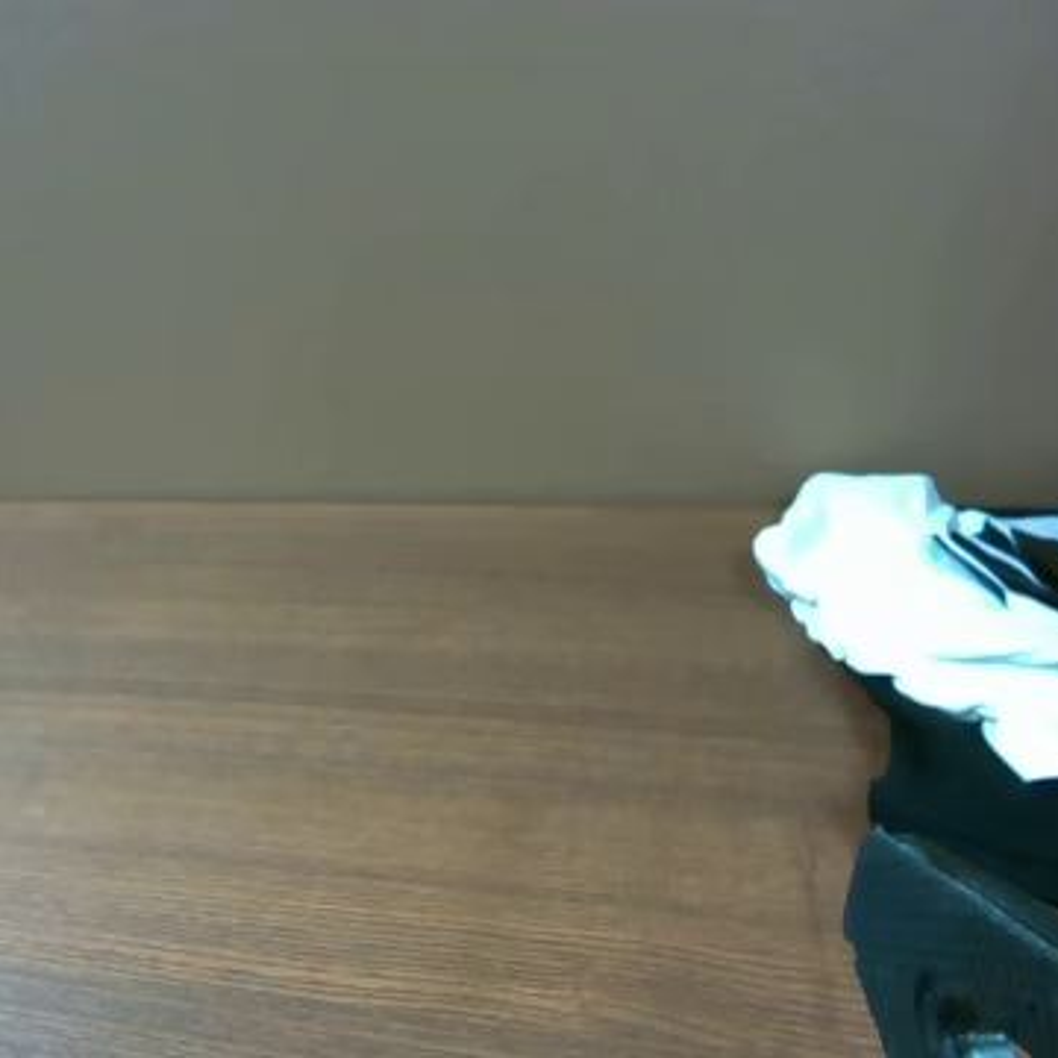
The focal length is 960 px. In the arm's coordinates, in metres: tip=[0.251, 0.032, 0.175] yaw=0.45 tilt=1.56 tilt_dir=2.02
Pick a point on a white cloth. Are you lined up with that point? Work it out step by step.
White cloth: pixel (1056, 627)
Spot straight below the gripper: below the image
Error right in the image ≈ 0.266 m
Error up in the image ≈ 0.281 m
Image right, in the arm's axes = (cos(yaw), sin(yaw)) = (cos(0.45), sin(0.45)) = (0.900, 0.435)
Image up, in the arm's axes = (-sin(yaw), cos(yaw)) = (-0.435, 0.900)
Move = error right × image right + error up × image up = 0.266 × (0.900, 0.435) + 0.281 × (-0.435, 0.900) = (0.117, 0.369) m
New position = tip + move = (0.251, 0.032) + (0.117, 0.369) = (0.368, 0.401) m
Distance to move = √(0.117² + 0.369²) = 0.387 m
Lined up (within 0.02 m)? 0.387 ≥ 0.02, so no
